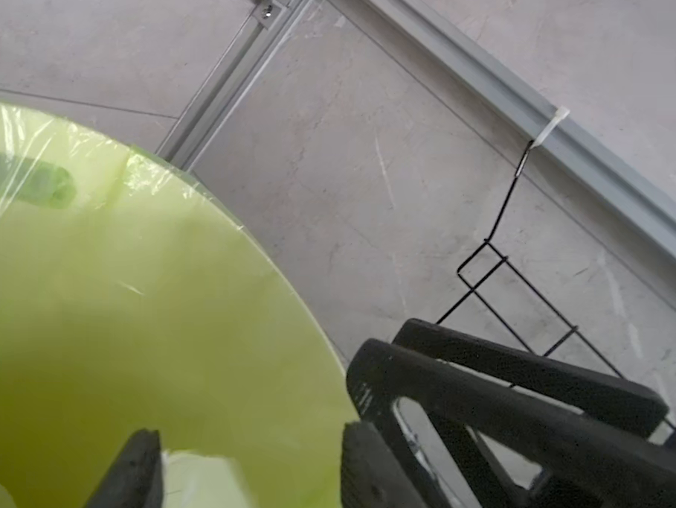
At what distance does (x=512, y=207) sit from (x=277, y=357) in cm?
29.8

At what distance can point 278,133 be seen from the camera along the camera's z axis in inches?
22.51

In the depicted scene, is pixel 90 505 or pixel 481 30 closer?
pixel 90 505

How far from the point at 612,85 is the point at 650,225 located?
116 millimetres

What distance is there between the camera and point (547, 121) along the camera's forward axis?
0.459m

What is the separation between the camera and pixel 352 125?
542 millimetres

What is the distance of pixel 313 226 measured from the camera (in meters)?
0.570

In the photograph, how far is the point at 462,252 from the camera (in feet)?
1.709

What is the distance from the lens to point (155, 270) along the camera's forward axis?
0.301 meters

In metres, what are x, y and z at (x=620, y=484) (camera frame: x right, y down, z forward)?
(0.050, 0.038, 0.110)

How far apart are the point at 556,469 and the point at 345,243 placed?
44.8 centimetres

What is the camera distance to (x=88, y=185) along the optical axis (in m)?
0.265

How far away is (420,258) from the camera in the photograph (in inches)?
21.03

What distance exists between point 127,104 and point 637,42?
464 millimetres

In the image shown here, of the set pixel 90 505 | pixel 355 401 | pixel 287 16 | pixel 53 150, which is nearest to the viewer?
pixel 90 505

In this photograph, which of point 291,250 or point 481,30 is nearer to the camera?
point 481,30

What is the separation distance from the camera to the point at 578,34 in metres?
0.466

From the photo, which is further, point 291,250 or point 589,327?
point 291,250

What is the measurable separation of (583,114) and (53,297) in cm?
45.1

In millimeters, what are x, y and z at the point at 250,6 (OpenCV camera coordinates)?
(-94, -249, 500)

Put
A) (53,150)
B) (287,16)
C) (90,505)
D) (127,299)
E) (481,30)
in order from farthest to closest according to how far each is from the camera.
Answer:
(287,16), (481,30), (127,299), (53,150), (90,505)

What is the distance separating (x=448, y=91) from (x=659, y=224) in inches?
7.81

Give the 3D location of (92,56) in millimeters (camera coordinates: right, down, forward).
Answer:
(-213, -159, 388)
